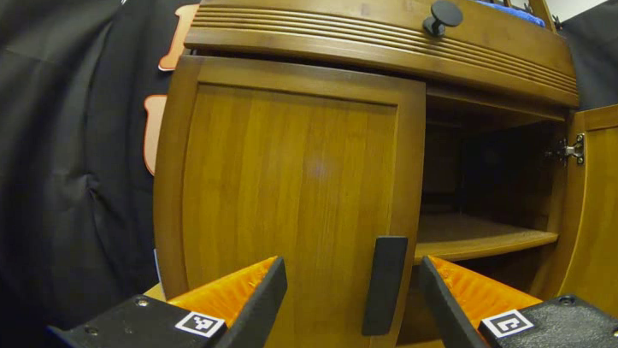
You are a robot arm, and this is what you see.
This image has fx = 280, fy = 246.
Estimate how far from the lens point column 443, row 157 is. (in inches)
Approx. 23.2 in.

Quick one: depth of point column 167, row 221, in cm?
Approx. 25.6 cm.

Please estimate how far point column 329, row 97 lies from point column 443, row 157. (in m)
Approx. 0.445 m.

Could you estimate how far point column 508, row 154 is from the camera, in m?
Approx. 0.426 m.

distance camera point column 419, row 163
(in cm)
Approx. 27.0 cm.

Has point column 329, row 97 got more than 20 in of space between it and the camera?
No.

